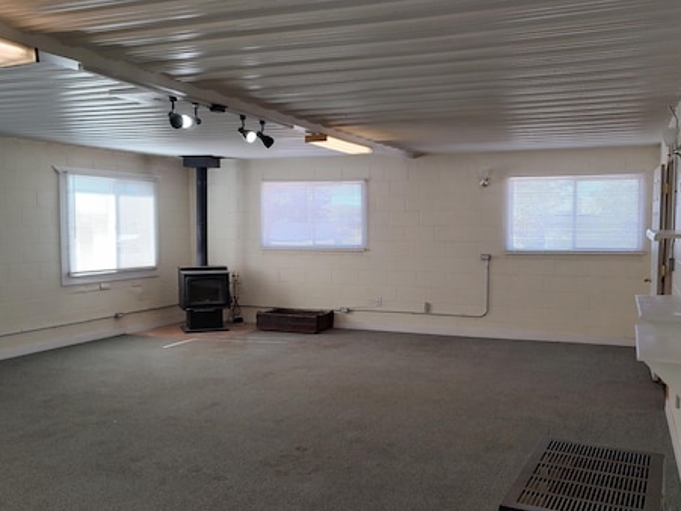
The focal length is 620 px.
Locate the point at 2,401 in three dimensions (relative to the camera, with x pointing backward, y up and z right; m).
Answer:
(-5.06, -1.17, -2.71)

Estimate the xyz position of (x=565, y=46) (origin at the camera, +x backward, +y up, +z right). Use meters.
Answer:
(-3.23, 1.10, 1.19)

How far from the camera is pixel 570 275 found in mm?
7394

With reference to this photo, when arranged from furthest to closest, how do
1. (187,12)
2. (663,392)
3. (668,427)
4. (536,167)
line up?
(536,167) → (663,392) → (668,427) → (187,12)

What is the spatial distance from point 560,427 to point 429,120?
2.77 m

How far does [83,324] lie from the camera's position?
7636 mm

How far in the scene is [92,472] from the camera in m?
3.56

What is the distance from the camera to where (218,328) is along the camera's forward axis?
841 centimetres

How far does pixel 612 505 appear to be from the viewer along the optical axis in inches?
56.8

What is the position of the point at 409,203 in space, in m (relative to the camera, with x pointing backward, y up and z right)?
(-8.18, 0.69, 0.93)

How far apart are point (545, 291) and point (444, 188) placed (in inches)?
71.5

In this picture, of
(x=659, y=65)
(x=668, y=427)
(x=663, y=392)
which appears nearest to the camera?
(x=659, y=65)

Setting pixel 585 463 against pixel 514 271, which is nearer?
pixel 585 463

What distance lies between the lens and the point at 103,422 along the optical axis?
14.7 feet

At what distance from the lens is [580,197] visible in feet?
24.1

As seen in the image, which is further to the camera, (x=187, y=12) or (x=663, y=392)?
(x=663, y=392)

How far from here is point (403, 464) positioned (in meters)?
3.63

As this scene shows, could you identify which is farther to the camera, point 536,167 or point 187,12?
point 536,167

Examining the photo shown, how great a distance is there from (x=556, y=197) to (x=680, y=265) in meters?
3.54

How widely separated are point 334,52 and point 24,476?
9.58ft

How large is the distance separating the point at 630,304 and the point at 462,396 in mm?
3217

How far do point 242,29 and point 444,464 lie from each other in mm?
2634

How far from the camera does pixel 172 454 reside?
12.6ft
